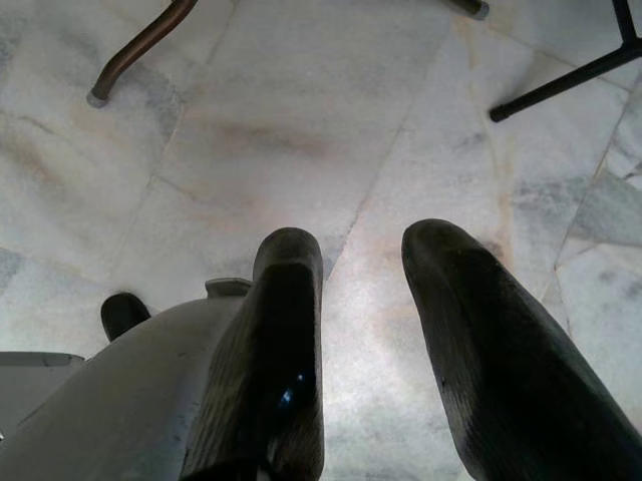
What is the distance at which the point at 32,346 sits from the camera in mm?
616

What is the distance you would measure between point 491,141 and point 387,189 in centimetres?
18.5

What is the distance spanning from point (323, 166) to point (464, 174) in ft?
0.742

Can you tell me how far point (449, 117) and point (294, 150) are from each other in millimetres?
254

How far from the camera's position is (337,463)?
2.073ft

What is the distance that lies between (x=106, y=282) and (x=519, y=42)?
2.474ft

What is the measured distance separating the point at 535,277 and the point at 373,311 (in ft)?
0.881

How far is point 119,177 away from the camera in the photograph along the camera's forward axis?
2.028 ft

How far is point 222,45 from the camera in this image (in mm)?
617

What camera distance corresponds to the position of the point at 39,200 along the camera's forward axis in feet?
2.013

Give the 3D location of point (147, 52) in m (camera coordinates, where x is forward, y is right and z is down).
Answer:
(0.608, -0.259, -0.278)

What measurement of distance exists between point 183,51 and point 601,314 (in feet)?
2.558

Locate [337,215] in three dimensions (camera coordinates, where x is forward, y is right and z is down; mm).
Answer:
(637, 28, -32)

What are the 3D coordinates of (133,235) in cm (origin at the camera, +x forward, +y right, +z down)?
(62.3, -28.6, -0.1)

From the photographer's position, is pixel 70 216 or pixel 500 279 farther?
pixel 70 216

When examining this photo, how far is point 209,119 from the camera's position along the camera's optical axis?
2.034ft

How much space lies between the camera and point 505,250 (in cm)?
64.9

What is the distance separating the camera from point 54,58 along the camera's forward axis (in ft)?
1.992

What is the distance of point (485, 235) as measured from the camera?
64.6cm

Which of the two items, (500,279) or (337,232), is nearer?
(500,279)

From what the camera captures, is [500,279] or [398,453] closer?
[500,279]
